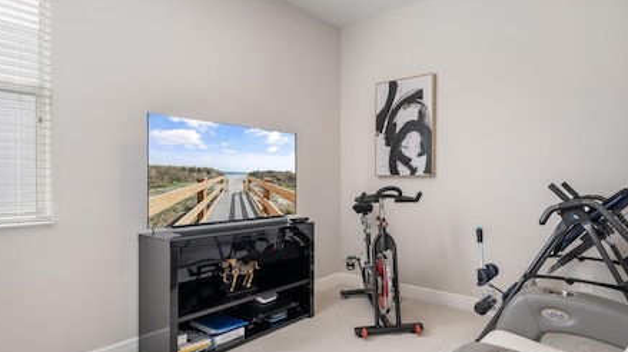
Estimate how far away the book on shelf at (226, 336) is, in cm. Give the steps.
Opposite edges: (211, 342), (245, 330)
Physical size ≈ 22.9 cm
Size in pixels = √((245 − 211)² + (342 − 330)²) = 36 px
Focal length ≈ 370 px
Depth = focal length × physical size ÷ size in pixels = 370 × 22.9 ÷ 36 = 235.4 cm
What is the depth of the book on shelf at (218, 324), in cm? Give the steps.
Opposite edges: (190, 324), (247, 323)
Physical size ≈ 37.8 cm
Size in pixels = √((247 − 190)² + (324 − 323)²) = 57 px
Depth = focal length × physical size ÷ size in pixels = 370 × 37.8 ÷ 57 = 245.4 cm
